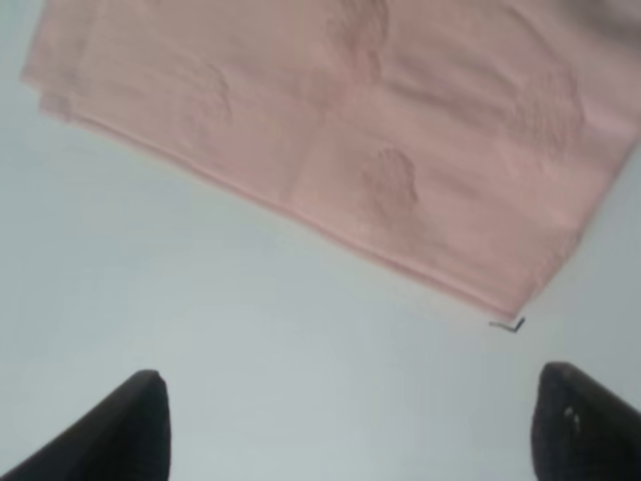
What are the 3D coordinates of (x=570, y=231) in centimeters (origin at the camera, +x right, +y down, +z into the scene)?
(10.2, -0.2, 24.9)

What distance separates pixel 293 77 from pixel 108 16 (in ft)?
0.275

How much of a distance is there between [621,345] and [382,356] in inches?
3.94

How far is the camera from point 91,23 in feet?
0.862

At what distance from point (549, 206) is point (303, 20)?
124mm

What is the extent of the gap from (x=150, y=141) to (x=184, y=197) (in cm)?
2.9

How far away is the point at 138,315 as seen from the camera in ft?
0.963

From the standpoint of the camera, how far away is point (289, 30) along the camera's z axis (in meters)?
0.249

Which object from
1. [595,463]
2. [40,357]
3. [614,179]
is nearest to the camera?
[595,463]

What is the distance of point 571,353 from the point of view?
0.262 metres

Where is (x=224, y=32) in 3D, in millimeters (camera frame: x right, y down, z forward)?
(-39, -85, 254)

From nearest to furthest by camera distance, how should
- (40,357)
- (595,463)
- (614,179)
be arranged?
(595,463) < (614,179) < (40,357)

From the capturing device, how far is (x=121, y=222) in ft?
0.933

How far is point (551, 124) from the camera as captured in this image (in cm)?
24.1

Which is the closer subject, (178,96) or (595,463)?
(595,463)

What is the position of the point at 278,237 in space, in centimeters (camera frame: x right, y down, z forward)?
(-1.8, 0.0, 27.2)

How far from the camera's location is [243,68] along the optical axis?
0.256m

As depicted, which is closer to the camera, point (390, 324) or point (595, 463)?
point (595, 463)

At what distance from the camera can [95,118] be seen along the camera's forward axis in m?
0.274

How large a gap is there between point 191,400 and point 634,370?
20.1 cm

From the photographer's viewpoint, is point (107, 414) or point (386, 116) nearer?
point (107, 414)

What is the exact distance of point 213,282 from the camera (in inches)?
11.12

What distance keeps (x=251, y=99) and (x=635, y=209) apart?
0.161m
